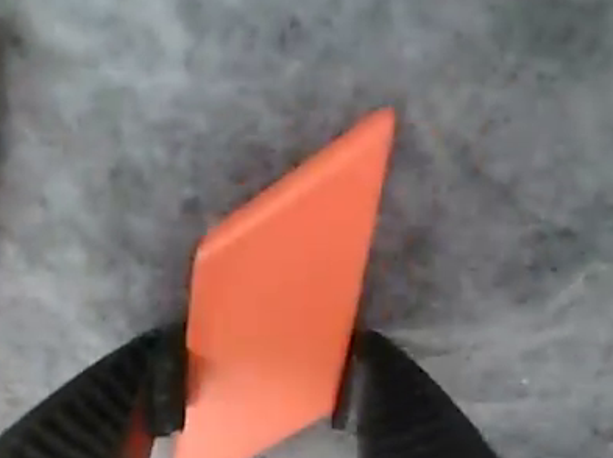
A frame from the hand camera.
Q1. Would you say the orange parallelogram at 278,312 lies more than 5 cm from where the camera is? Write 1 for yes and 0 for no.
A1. 1

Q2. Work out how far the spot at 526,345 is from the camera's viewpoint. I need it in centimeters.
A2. 13.0

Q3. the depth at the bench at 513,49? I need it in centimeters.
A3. 10.8

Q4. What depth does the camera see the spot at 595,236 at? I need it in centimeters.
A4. 12.2

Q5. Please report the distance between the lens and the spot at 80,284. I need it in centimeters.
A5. 12.2

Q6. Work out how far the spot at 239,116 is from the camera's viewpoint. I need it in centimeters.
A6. 11.1

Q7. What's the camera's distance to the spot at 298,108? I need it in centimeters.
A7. 11.1

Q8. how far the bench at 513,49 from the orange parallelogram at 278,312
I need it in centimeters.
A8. 5.3

